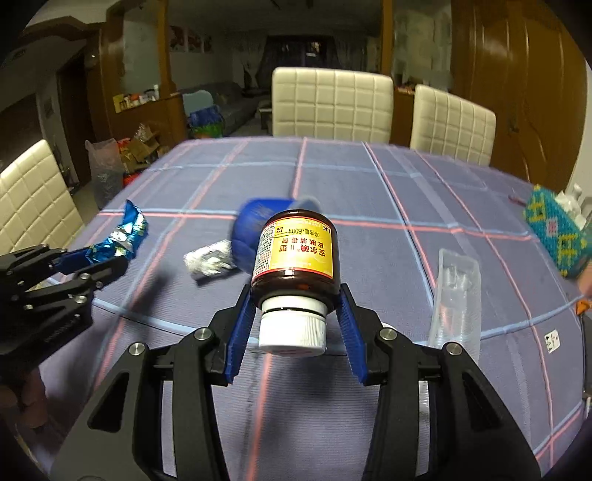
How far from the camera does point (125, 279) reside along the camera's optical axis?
0.665ft

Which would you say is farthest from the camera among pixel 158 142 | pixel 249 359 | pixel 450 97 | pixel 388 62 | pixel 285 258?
pixel 158 142

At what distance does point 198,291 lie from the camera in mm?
199

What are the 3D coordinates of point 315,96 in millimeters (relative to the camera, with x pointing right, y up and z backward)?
(62, 441, -618)

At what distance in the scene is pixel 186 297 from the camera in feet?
0.63

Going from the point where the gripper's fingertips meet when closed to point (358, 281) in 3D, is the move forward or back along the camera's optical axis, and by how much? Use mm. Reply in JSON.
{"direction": "forward", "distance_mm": 83}

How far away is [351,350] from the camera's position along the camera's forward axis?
0.257 feet

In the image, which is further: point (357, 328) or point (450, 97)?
point (450, 97)

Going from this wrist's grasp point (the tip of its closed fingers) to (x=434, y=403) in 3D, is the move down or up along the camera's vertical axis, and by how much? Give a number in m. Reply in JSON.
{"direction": "down", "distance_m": 0.020}

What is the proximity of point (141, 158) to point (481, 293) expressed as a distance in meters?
2.54

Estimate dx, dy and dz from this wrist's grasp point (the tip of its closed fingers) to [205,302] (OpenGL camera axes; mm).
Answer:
(-82, -23, -61)

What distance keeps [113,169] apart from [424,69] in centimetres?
316.4

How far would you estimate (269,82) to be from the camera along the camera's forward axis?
15.664ft

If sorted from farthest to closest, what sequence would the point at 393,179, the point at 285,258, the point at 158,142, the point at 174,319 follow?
1. the point at 158,142
2. the point at 393,179
3. the point at 174,319
4. the point at 285,258

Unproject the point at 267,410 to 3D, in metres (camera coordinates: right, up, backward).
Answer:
(-0.019, -0.118, -0.122)

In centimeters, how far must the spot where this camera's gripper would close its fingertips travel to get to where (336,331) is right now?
6.6

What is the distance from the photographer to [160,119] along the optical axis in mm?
1763

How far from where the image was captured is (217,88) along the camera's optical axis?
12.180 feet

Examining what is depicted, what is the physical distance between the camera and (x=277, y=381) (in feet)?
0.46

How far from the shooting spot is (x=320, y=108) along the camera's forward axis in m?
0.64

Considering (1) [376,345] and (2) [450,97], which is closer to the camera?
(1) [376,345]

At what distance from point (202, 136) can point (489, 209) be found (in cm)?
267.7

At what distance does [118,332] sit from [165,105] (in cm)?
231.8

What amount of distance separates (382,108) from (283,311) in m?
0.74

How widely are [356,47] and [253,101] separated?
2818mm

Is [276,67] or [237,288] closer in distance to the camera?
[237,288]

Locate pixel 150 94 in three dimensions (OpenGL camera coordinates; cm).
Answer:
(-154.5, 151.6, -170.5)
